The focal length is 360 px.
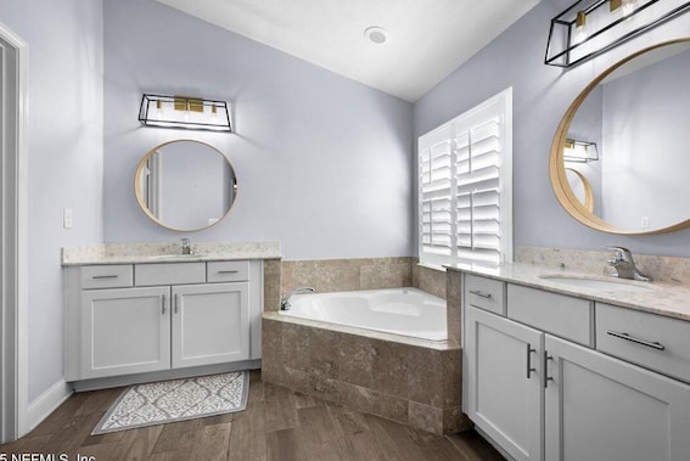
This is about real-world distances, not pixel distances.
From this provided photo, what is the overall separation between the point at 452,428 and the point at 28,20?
2977mm

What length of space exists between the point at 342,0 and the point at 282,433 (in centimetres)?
252

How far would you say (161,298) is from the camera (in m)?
2.35

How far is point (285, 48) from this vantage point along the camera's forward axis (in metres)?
2.98

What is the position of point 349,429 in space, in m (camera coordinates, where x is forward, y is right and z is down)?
(1.84, 0.03, 1.02)

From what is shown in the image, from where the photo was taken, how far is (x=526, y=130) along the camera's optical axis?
6.72 ft

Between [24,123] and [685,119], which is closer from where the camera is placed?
[685,119]

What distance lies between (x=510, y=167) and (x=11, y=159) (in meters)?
2.66

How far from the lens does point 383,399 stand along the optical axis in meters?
1.94

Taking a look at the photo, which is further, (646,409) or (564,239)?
(564,239)

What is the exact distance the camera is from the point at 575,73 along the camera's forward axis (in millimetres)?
1745

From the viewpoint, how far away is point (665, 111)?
139 cm

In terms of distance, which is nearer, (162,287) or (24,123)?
(24,123)

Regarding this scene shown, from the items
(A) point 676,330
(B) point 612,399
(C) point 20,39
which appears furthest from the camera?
(C) point 20,39

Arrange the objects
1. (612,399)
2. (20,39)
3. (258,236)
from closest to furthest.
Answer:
1. (612,399)
2. (20,39)
3. (258,236)

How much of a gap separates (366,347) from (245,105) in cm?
218

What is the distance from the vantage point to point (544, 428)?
1294mm

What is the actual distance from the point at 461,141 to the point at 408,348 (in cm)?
156

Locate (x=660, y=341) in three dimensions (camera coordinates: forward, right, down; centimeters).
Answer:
(93, 83, 29)

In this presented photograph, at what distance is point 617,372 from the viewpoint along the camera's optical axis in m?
1.03

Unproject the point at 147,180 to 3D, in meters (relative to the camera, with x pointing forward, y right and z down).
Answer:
(2.80, -1.55, -0.39)

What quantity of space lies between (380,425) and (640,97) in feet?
6.40

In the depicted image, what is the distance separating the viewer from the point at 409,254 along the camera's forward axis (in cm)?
337
